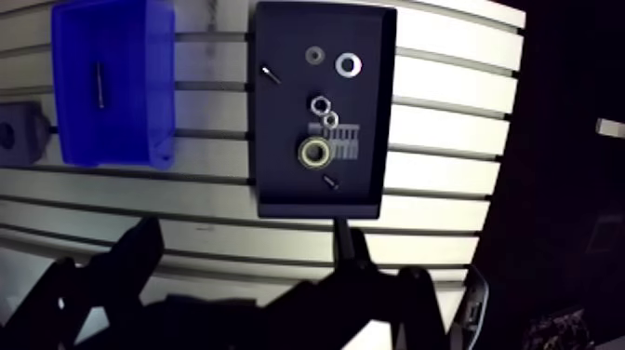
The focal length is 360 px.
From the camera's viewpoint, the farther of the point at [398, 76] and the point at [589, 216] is the point at [589, 216].
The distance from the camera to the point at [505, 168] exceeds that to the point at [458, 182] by 995 mm.
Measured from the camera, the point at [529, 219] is 1482 mm away.
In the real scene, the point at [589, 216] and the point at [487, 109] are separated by 1789 mm, point to point.
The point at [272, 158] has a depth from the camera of 359 mm.
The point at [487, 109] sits 349 mm from the camera.
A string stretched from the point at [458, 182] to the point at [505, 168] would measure 1208 mm.
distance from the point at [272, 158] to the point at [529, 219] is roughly 1586 mm
